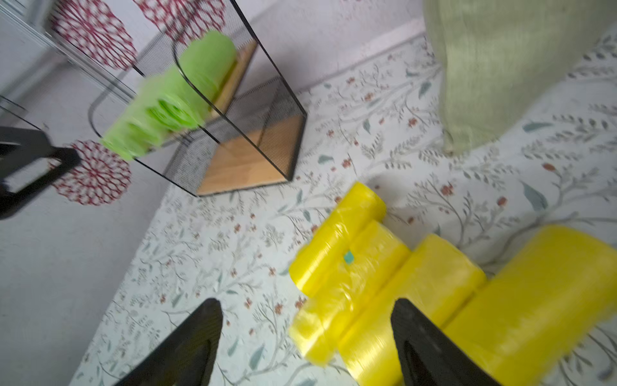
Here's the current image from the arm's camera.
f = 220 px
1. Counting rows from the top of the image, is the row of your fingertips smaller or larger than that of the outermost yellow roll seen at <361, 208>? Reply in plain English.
The row number is larger for the fingertips.
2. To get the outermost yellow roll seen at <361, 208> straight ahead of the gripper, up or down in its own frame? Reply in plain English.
To aim directly at the outermost yellow roll seen at <361, 208>, the end effector must shift, in its own frame, down.
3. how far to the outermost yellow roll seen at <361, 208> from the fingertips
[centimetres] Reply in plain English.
Straight-line range from the fingertips to the outermost yellow roll seen at <361, 208>: 16.8 centimetres.
